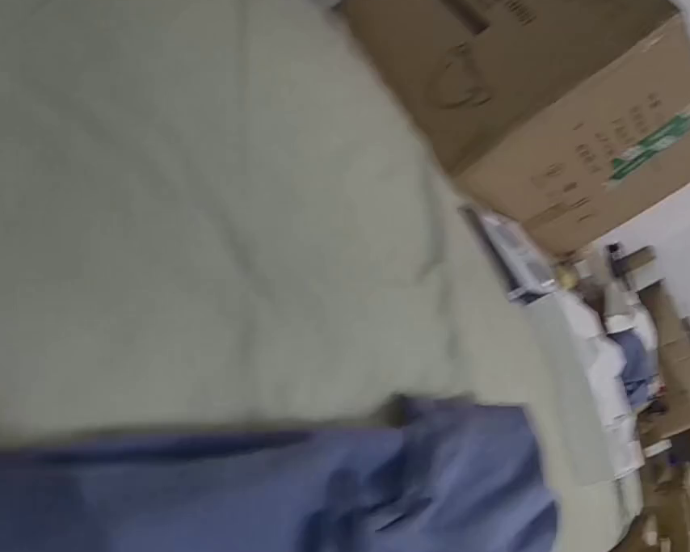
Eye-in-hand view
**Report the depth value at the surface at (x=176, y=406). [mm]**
Approx. 212 mm

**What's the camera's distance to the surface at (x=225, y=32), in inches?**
Approx. 20.1 in

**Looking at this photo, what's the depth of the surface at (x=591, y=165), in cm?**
Approx. 77.9 cm

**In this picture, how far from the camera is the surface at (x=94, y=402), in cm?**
Approx. 18.3 cm

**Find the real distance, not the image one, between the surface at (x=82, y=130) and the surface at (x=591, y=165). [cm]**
Approx. 81.1 cm

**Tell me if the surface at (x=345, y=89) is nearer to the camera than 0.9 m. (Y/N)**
Y

